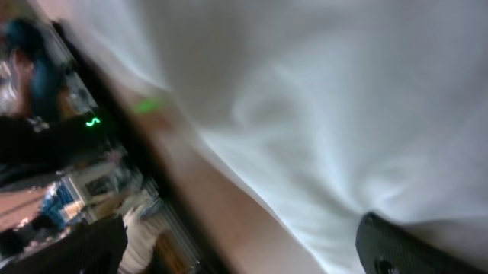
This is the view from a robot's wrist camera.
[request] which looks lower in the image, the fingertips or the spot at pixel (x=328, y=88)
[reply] the fingertips
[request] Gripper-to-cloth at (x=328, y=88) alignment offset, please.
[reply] 4.3 centimetres to the right / 4.2 centimetres up
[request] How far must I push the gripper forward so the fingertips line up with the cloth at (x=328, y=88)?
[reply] approximately 4.9 centimetres
